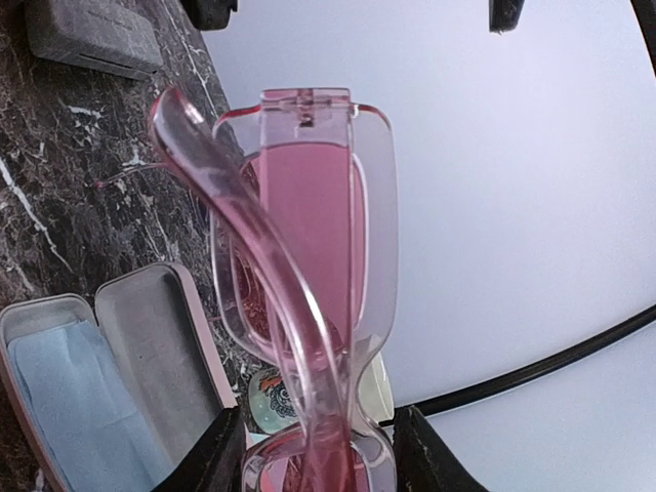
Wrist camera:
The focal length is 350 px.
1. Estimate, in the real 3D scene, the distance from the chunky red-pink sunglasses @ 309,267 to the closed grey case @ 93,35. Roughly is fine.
approx. 0.28m
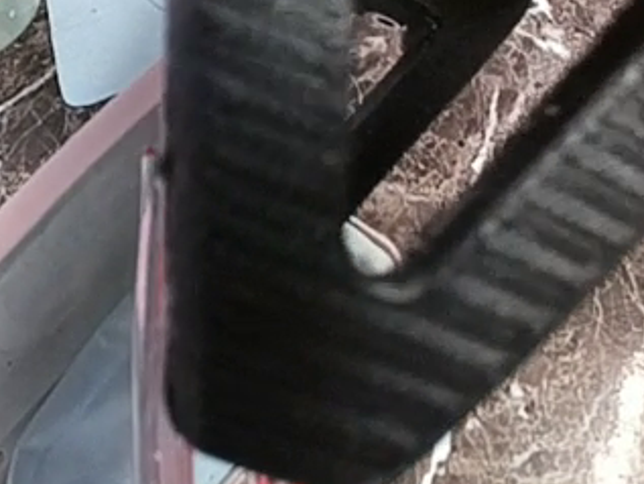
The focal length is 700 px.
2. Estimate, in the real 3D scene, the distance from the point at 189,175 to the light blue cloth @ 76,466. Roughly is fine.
approx. 0.21m
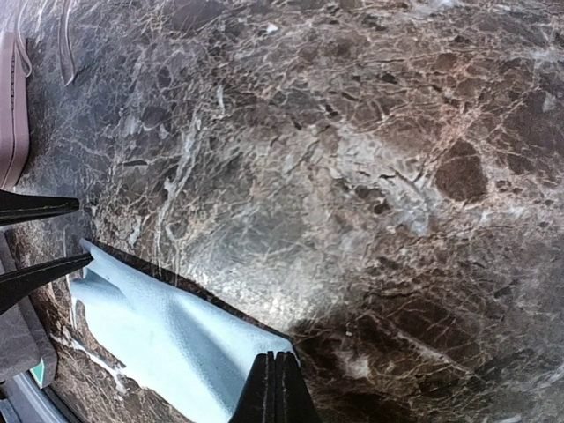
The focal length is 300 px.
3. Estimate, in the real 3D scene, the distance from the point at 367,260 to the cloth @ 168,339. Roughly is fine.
approx. 0.09m
